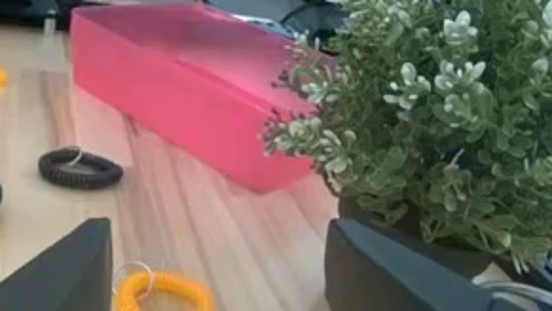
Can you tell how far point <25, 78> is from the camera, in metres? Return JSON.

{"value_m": 0.542}

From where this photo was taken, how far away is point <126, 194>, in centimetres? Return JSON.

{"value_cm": 41.2}

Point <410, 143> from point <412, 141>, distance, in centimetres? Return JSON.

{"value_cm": 0.1}

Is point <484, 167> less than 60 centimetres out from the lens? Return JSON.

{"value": true}

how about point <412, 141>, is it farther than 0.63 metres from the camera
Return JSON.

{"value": false}

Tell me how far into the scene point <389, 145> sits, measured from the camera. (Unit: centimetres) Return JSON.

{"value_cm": 27.0}

